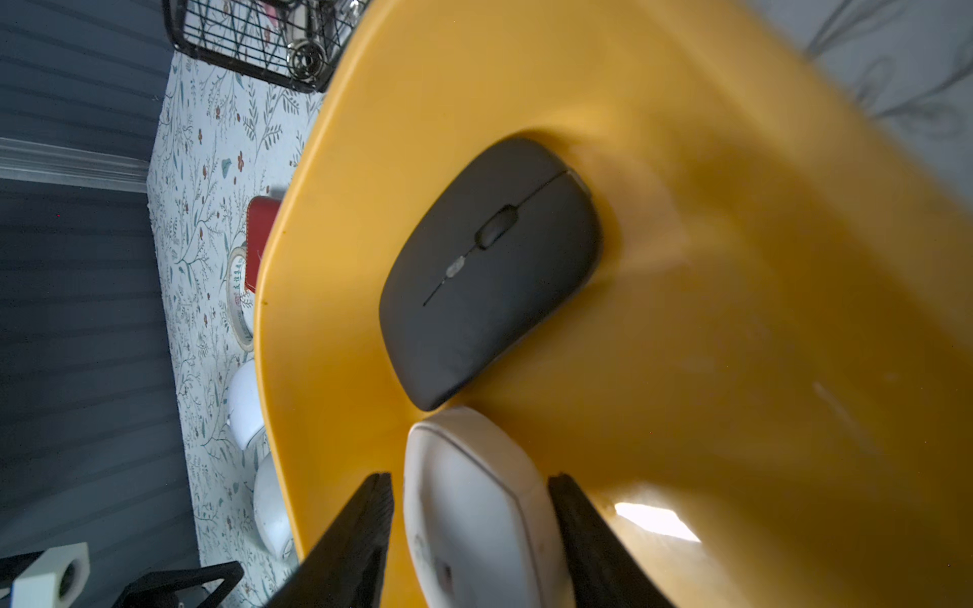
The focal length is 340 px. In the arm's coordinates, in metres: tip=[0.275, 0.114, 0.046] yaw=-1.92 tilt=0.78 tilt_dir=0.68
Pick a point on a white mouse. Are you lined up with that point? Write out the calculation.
White mouse: pixel (474, 505)
Spot straight below the gripper: (473, 491)
Gap right in the picture ≈ 0.007 m
Gap up in the picture ≈ 0.002 m
Picture right, in the arm's axes = (cos(yaw), sin(yaw)) = (cos(-1.92), sin(-1.92)) = (-0.342, -0.940)
Picture up, in the arm's axes = (-sin(yaw), cos(yaw)) = (0.940, -0.342)
Move = gap right * picture right + gap up * picture up = 0.007 * (-0.342, -0.940) + 0.002 * (0.940, -0.342) = (-0.001, -0.007) m
Target = tip + move = (0.275, 0.114) + (-0.001, -0.007) = (0.274, 0.107) m
Distance to move = sqrt((-0.001)^2 + (-0.007)^2) = 0.007 m
Lined up (within 0.02 m)? 0.007 < 0.02, so yes
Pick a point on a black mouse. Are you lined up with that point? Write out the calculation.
Black mouse: pixel (490, 274)
Spot straight below the gripper: (473, 491)
Gap right in the picture ≈ -0.008 m (measured parallel to the ground, though from here the point appears right of the landing spot)
Gap up in the picture ≈ 0.056 m
Picture right, in the arm's axes = (cos(yaw), sin(yaw)) = (cos(-1.92), sin(-1.92)) = (-0.342, -0.940)
Picture up, in the arm's axes = (-sin(yaw), cos(yaw)) = (0.940, -0.342)
Move = gap right * picture right + gap up * picture up = -0.008 * (-0.342, -0.940) + 0.056 * (0.940, -0.342) = (0.055, -0.012) m
Target = tip + move = (0.275, 0.114) + (0.055, -0.012) = (0.330, 0.102) m
Distance to move = sqrt(0.055^2 + (-0.012)^2) = 0.056 m
Lined up (within 0.02 m)? 0.056 >= 0.02, so no
